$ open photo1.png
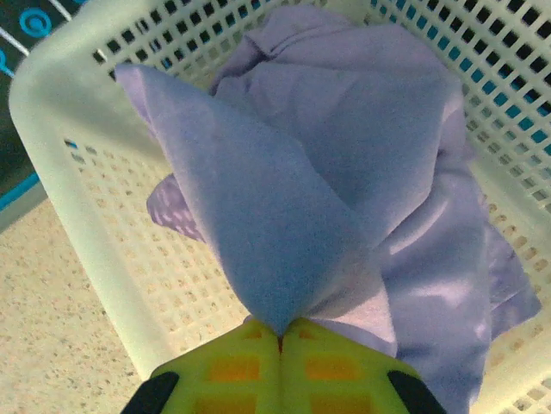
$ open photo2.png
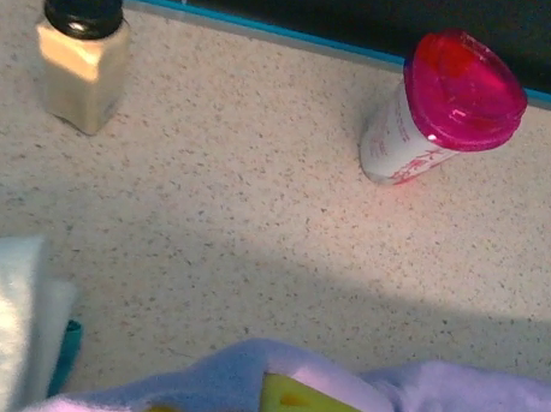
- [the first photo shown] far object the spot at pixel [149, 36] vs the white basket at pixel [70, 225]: spot at pixel [149, 36]
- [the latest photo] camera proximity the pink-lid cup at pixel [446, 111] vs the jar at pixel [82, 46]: jar
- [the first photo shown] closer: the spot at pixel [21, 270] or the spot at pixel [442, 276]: spot at pixel [442, 276]
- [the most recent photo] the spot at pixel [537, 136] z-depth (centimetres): 53.0
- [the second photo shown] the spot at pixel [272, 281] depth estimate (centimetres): 34.1
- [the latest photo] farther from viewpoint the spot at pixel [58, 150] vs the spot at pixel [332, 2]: spot at pixel [332, 2]
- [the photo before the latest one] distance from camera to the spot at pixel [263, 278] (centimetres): 9.9
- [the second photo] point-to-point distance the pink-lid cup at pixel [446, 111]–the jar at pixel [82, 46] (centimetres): 23.3
